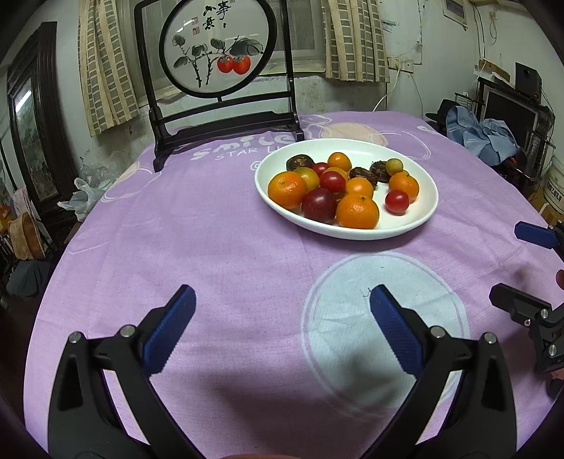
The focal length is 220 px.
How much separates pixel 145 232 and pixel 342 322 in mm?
271

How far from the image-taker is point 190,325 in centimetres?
16.5

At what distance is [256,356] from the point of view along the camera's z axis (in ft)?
0.474

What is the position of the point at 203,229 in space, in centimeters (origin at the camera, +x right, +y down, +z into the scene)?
(-9.8, 0.7, 26.0)

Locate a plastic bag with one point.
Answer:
(83, 198)

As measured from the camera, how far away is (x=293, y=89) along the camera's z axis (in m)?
0.428

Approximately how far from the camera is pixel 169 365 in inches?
5.31

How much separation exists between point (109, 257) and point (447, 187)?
527 millimetres

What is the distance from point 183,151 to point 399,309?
551mm

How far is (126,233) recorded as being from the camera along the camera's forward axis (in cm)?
26.1

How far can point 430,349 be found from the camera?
2.16 inches

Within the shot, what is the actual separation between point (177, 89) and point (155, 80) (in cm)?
17.1

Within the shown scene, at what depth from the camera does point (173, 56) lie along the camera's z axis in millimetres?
360

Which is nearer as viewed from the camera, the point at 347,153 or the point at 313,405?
the point at 313,405

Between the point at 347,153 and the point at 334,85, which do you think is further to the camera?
the point at 334,85

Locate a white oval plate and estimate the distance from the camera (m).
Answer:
(421,215), 0.209 m

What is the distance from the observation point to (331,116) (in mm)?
557

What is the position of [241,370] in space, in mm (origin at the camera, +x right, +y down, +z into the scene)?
(-30, 111, 135)

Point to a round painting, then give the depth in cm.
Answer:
(226, 122), 47.4 cm

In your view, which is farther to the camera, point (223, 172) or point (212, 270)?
point (223, 172)
